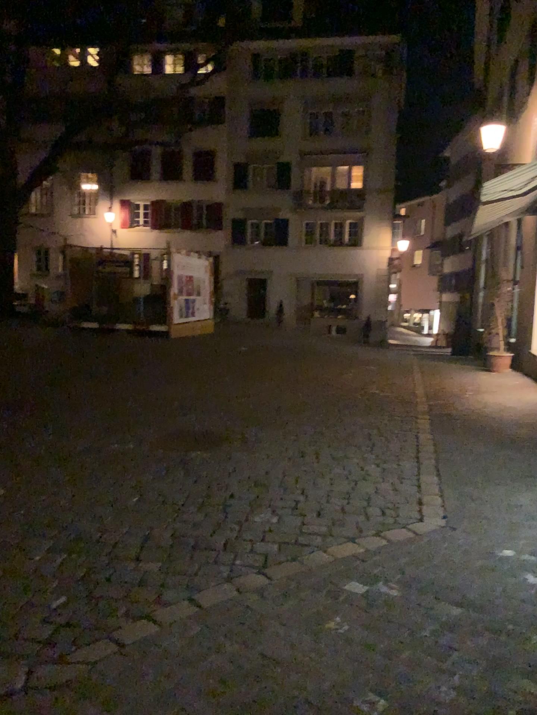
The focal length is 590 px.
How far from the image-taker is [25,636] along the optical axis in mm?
2443

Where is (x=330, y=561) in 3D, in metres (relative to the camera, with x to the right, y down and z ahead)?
(0.33, 1.11, 3.12)

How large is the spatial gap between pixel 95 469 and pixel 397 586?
8.33ft

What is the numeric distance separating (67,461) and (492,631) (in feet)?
10.9

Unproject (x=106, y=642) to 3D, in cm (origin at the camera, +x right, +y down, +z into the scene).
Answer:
(-66, 119, 242)

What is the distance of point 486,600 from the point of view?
2.72 meters

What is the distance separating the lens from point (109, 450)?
4.98m

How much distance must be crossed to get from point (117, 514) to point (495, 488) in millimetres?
2572

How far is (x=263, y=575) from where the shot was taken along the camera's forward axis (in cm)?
296

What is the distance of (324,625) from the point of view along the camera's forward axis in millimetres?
2533

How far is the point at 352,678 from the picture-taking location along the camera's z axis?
2203 mm

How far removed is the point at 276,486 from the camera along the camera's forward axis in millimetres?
4258

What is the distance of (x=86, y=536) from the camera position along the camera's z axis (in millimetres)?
3387

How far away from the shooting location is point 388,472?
14.9 ft

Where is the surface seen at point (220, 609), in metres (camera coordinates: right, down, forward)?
(-0.21, 1.16, 2.66)

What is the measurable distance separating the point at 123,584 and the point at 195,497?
1165 millimetres
